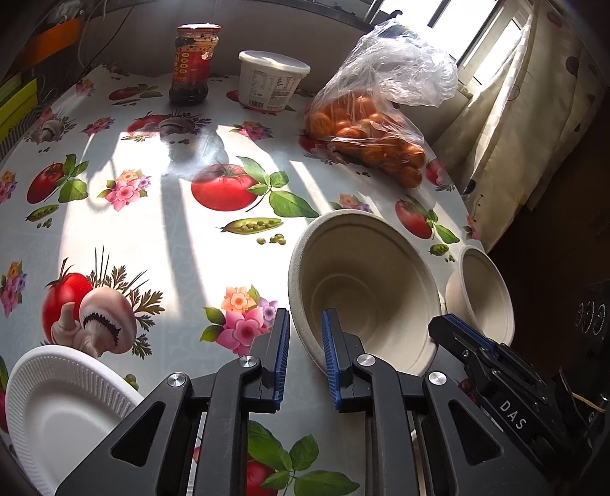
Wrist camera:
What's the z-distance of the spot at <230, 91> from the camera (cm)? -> 34.1 centimetres
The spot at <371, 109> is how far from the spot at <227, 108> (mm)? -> 227 millimetres
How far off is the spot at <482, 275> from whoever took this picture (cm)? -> 24.1 centimetres
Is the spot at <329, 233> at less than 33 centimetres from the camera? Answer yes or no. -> yes
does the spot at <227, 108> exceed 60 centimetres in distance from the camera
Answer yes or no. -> no
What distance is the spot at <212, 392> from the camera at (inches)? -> 2.4 inches
